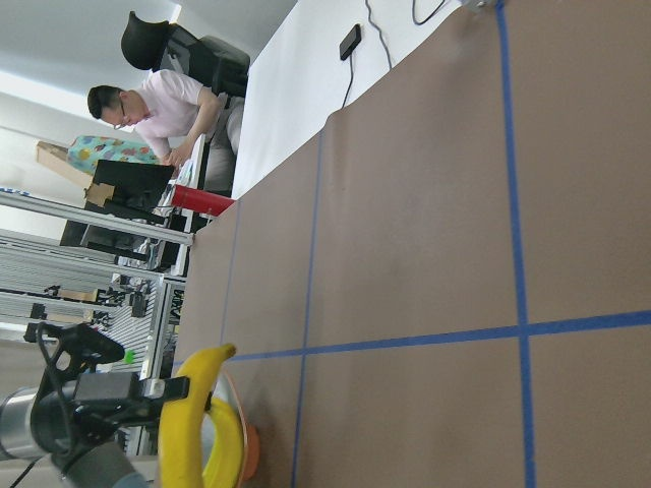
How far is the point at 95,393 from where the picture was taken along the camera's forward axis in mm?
493

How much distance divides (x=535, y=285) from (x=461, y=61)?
27.6 centimetres

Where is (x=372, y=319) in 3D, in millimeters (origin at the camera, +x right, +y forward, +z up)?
(55, 550, -91)

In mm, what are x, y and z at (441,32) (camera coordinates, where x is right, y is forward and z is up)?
(139, 561, 252)

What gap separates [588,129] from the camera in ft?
1.244

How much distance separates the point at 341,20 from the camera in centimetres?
105.1

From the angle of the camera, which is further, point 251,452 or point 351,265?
point 251,452

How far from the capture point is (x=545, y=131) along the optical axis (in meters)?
0.413

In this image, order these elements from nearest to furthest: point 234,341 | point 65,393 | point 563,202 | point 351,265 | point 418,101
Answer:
point 563,202 → point 65,393 → point 418,101 → point 351,265 → point 234,341

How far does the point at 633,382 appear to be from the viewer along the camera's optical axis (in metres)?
0.310

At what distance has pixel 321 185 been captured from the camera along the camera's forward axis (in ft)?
2.390

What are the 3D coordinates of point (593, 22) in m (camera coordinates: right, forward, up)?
(0.228, 0.397, 0.187)

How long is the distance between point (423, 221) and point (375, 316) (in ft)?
0.409

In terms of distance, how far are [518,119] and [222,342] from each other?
2.248 feet

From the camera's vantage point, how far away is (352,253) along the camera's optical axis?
2.025ft

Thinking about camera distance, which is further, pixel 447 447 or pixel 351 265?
pixel 351 265

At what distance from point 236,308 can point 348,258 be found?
1.173 feet

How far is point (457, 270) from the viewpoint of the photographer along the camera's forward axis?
1.510ft

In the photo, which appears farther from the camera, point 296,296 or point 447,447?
point 296,296

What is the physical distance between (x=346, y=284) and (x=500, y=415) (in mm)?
271

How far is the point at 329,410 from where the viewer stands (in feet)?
1.903

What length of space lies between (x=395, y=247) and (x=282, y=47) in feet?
3.264

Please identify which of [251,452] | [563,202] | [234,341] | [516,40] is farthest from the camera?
[234,341]
